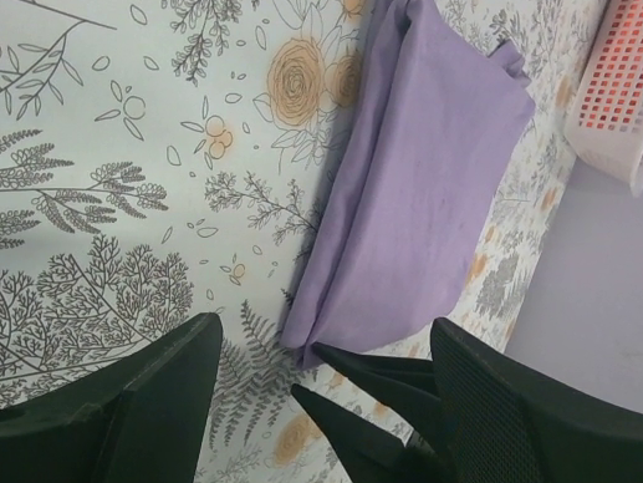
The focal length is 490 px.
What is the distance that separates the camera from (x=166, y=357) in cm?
10.5

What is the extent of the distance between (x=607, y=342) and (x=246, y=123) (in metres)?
0.82

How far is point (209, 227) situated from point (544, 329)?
804 millimetres

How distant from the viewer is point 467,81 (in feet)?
1.03

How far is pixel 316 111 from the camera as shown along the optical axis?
9.78 inches

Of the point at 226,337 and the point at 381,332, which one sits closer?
the point at 226,337

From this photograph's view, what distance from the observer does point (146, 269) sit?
195 mm

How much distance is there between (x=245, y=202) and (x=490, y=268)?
1.483 ft

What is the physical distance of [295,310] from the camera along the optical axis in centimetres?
27.6

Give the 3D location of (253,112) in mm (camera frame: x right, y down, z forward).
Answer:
(-30, -56, 215)

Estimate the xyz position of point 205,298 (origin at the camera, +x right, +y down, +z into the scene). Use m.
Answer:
(-0.054, 0.026, 0.227)

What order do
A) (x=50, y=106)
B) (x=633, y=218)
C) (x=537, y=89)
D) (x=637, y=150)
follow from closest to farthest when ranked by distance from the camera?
(x=50, y=106) → (x=537, y=89) → (x=637, y=150) → (x=633, y=218)

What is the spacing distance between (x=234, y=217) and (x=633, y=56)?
0.60 m

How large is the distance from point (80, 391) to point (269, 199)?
0.533ft

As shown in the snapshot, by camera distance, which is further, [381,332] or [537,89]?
[537,89]

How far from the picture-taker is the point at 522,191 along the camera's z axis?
0.61 metres

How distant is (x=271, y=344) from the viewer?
11.06 inches

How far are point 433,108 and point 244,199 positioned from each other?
5.44 inches

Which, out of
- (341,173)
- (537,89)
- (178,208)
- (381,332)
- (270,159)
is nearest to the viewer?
(178,208)

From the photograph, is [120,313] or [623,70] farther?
[623,70]

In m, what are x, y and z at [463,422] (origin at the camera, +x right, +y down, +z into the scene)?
(0.033, 0.042, 0.111)

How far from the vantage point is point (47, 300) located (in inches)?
6.55

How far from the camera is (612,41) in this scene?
0.62 meters
